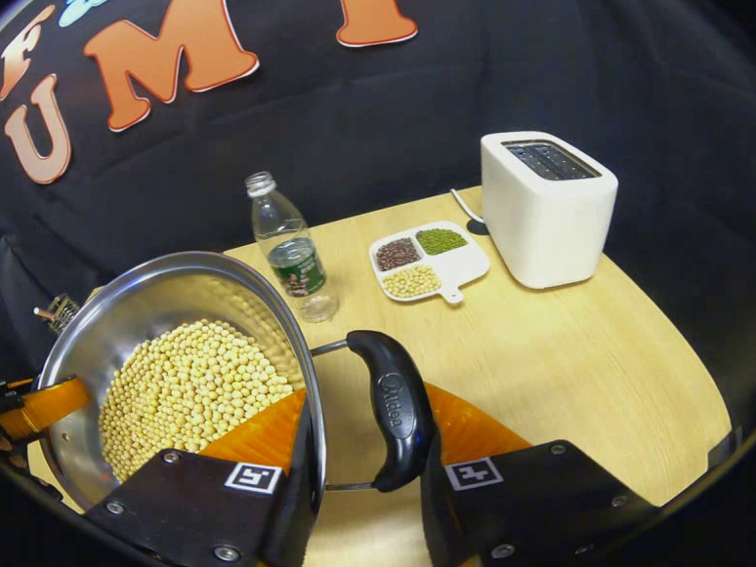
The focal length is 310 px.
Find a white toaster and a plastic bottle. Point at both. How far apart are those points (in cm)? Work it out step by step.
White toaster: pixel (549, 190), depth ≈ 26.0 cm
Plastic bottle: pixel (280, 229), depth ≈ 31.4 cm
Offset across the image ≈ 26.9 cm
Depth offset = 31.4 − 26.0 = 5.4 cm
Total distance = √(offset across the image² + depth offset²) = √(26.9² + 5.4²) = 27.4 cm
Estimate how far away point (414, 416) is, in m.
0.095
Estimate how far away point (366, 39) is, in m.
0.463
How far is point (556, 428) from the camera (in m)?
0.191
